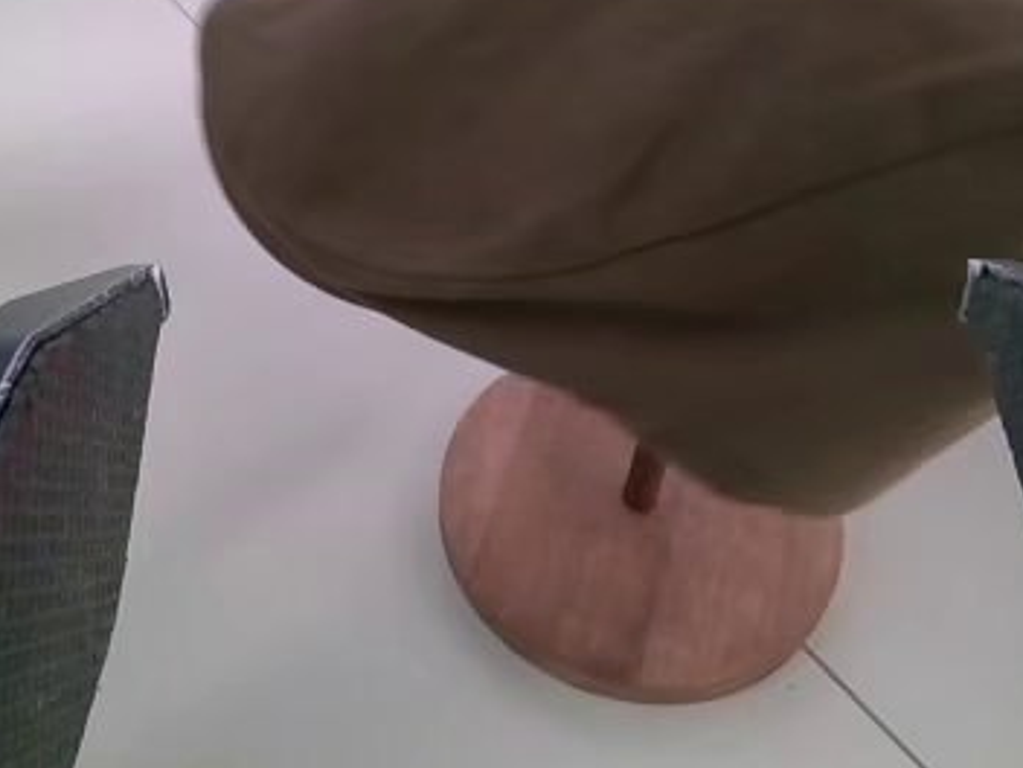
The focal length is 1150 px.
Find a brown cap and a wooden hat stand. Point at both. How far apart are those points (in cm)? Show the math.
Brown cap: pixel (664, 120), depth ≈ 20.3 cm
Wooden hat stand: pixel (646, 586), depth ≈ 38.2 cm
Difference in the image plane ≈ 14.2 cm
Depth difference = 38.2 - 20.3 = 17.9 cm
Straight-line distance = √(difference in the image plane² + depth difference²) = √(14.2² + 17.9²) = 22.8 cm
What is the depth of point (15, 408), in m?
0.071
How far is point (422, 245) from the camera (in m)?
0.230
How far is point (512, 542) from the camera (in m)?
0.394
